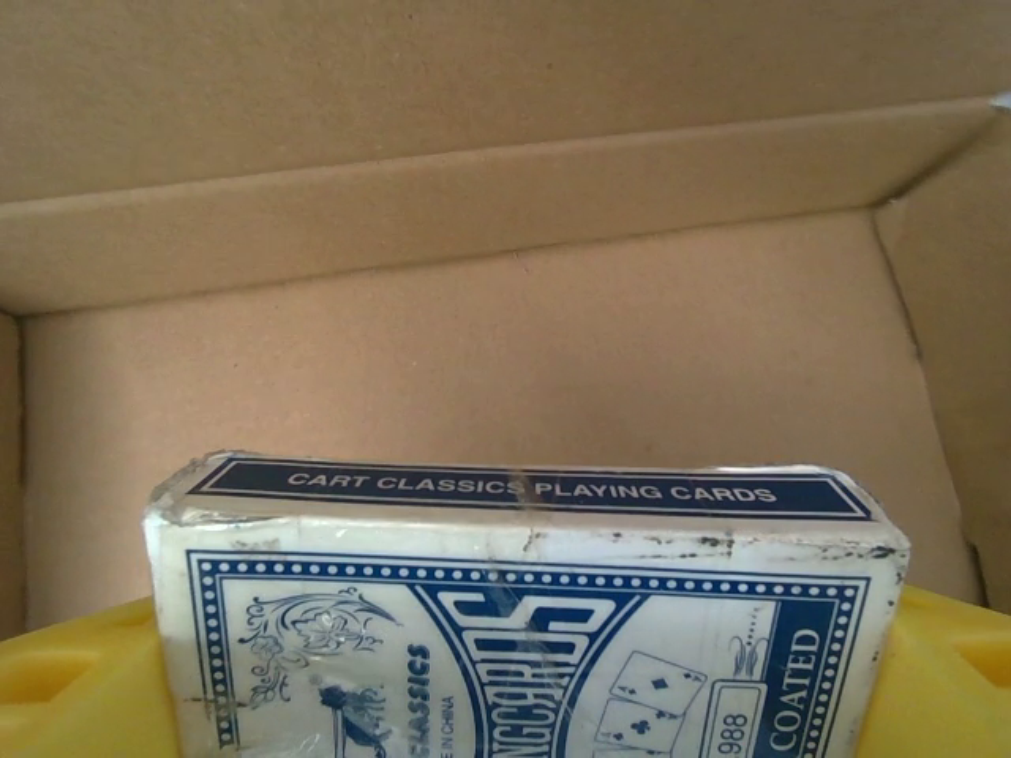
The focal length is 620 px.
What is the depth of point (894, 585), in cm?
7.2
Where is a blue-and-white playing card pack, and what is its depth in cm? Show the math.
Pixel: (356, 608)
Edges: (157, 605), (894, 605)
Size in pixels = 894 - 157 = 737 px
Real size ~ 8.8 cm
Distance from the camera = focal length * real size / size in pixels = 620 * 8.8 / 737 = 7.4 cm
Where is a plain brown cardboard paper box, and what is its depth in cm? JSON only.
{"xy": [717, 220], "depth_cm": 19.5}
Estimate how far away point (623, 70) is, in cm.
12.5
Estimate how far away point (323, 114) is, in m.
0.124
